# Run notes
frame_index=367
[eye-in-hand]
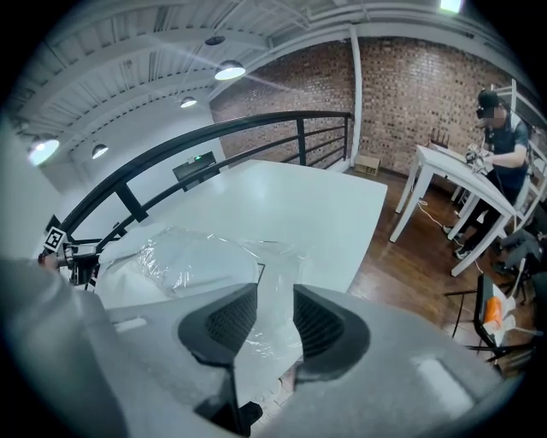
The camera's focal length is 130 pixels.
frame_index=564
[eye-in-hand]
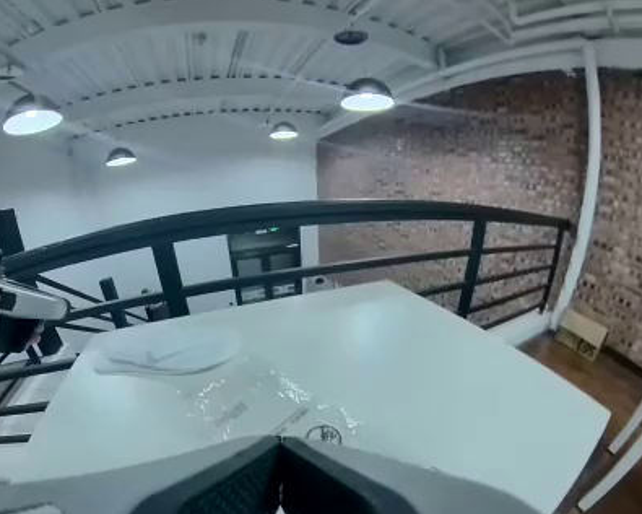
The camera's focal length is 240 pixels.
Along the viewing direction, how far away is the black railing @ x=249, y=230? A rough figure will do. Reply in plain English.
The depth is 0.7 m.

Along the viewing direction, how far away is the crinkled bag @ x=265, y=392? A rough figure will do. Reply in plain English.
Looks like 0.3 m.

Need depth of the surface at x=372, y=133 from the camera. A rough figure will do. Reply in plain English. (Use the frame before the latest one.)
The camera is 1.6 m from the surface at x=372, y=133.

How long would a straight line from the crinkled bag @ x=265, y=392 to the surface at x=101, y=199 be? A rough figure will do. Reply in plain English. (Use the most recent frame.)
I'd say 5.5 m.

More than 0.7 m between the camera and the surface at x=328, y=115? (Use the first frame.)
yes

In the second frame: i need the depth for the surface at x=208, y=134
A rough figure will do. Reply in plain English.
The surface at x=208, y=134 sits about 4.6 m away.

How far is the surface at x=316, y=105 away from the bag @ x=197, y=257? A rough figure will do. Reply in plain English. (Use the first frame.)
3.0 m

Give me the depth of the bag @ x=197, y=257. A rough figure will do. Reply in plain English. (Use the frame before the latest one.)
0.2 m from the camera.

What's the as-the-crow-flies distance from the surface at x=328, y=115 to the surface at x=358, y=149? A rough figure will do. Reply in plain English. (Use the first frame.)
Looks like 1.0 m.

